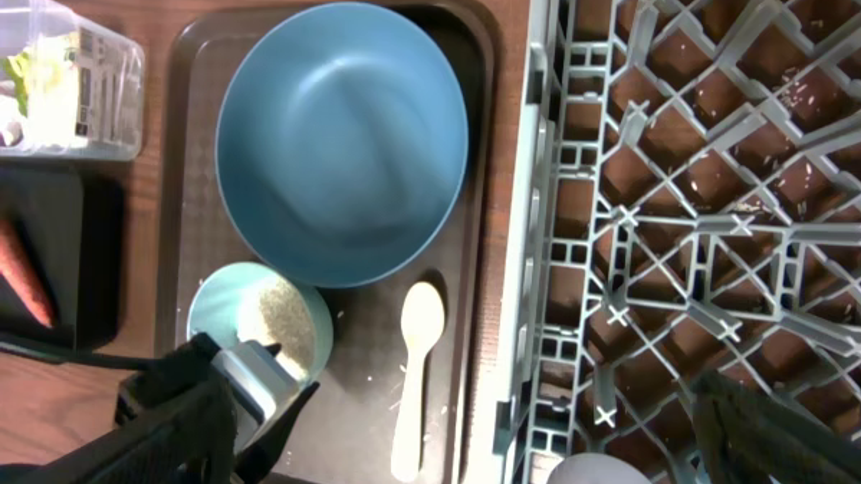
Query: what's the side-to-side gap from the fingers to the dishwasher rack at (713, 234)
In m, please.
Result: It comes to 0.162 metres to the right.
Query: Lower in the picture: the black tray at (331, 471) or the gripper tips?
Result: In the picture, the black tray at (331, 471) appears lower than the gripper tips.
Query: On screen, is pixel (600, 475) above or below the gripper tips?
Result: Pixel (600, 475) appears below the gripper tips in the picture.
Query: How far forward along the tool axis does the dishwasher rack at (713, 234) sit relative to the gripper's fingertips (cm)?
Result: Close to 20.0 centimetres.
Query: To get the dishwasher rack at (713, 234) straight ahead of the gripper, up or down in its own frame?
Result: You'd move down.
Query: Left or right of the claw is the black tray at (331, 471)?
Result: My answer: left.
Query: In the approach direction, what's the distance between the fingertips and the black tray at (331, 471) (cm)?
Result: Roughly 20.5 centimetres.
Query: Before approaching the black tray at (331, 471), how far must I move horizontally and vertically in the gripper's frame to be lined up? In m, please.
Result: Shift 0.106 metres to the left and 0.265 metres down.
